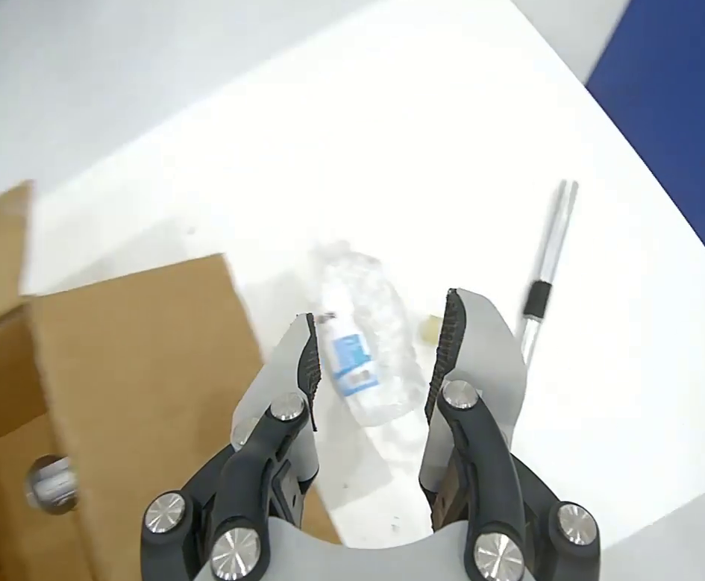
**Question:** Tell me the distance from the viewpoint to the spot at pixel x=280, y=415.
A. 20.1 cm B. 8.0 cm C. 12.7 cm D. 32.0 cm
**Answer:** B. 8.0 cm

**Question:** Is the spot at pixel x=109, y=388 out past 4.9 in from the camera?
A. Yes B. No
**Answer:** A. Yes

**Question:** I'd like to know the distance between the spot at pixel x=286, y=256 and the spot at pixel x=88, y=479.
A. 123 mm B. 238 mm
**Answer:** B. 238 mm

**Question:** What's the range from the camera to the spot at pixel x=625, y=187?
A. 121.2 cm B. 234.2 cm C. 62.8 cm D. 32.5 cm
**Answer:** D. 32.5 cm

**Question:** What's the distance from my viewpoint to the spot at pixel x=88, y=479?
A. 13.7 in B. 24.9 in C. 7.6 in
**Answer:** C. 7.6 in

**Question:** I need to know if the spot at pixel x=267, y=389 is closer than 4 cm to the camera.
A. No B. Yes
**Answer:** A. No

